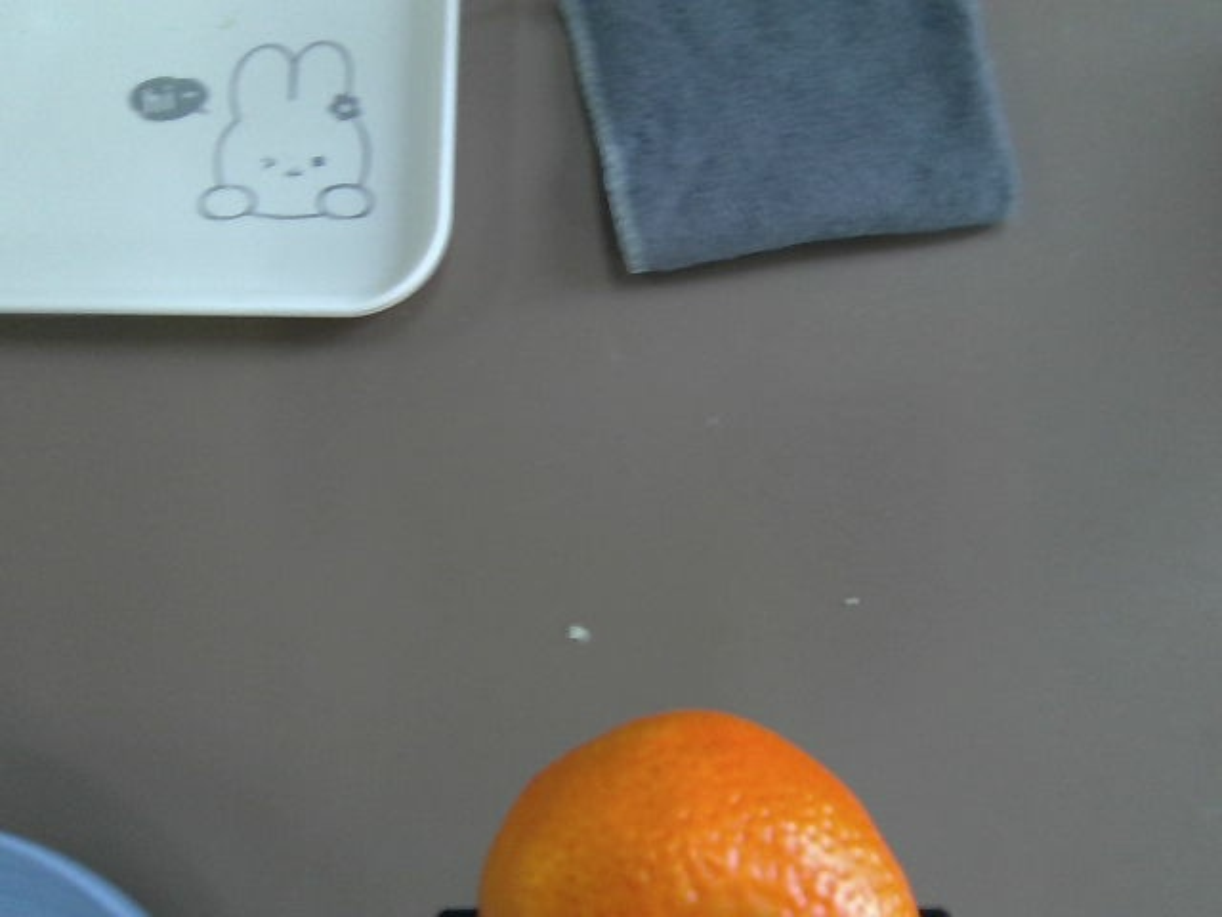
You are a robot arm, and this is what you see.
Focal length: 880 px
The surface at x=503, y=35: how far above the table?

Roughly 0.0 inches.

